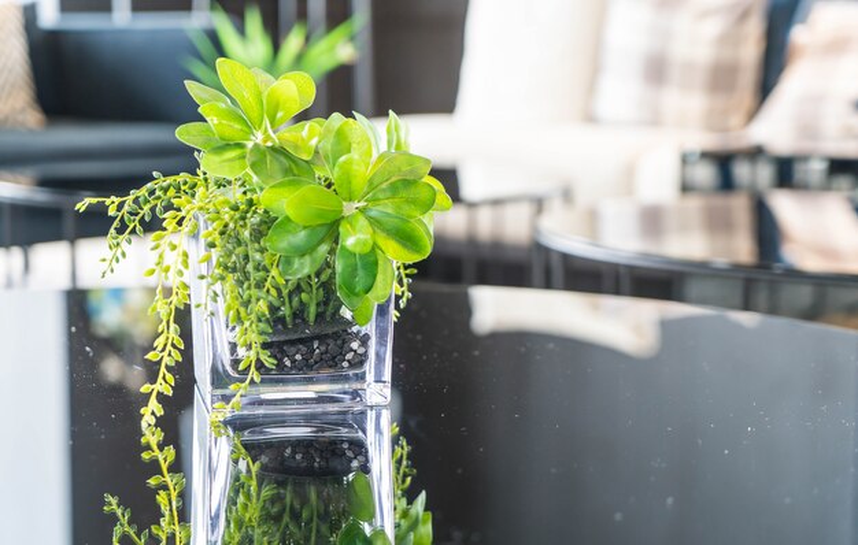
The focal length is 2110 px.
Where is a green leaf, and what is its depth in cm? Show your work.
Position in the image: (403, 197)
Endpoints: (363, 199), (435, 197)
Size in pixels = √((435 − 363)² + (199 − 197)²) = 72 px
Actual size ≈ 3.5 cm
Distance from the camera = focal length × actual size / size in pixels = 2110 × 3.5 / 72 = 102.6 cm
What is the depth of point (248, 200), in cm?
107.3
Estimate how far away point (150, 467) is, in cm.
102.2
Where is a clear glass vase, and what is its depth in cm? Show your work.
Position in the image: (296, 358)
Endpoints: (193, 349), (389, 366)
Size in pixels = √((389 − 193)² + (366 − 349)²) = 197 px
Actual size ≈ 10.4 cm
Distance from the camera = focal length × actual size / size in pixels = 2110 × 10.4 / 197 = 111.4 cm
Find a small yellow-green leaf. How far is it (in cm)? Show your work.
Position in the image: (241, 88)
Endpoints: (224, 58), (261, 126)
Size in pixels = √((261 − 224)² + (126 − 58)²) = 77 px
Actual size ≈ 3.9 cm
Distance from the camera = focal length × actual size / size in pixels = 2110 × 3.9 / 77 = 106.9 cm
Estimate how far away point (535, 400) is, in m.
1.172
